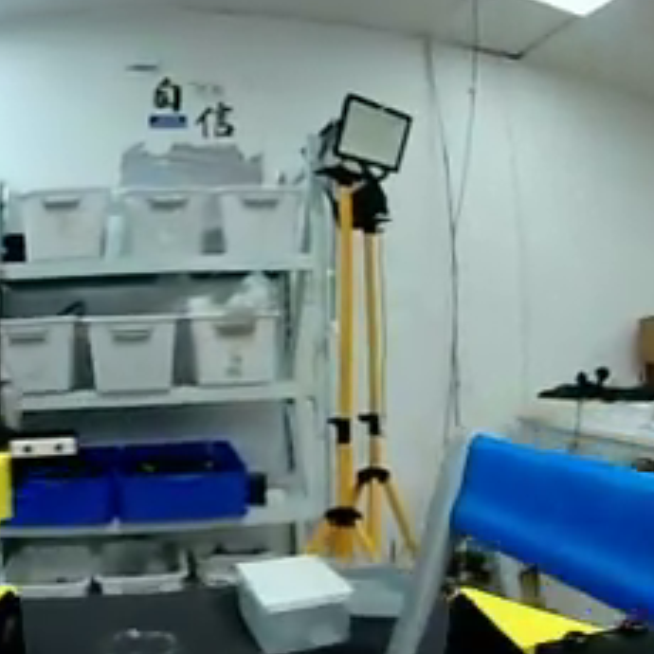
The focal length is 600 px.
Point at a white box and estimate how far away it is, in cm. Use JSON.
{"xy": [129, 345], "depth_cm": 178.4}
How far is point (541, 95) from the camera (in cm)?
271.3
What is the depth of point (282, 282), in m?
2.37
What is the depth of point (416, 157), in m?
2.58
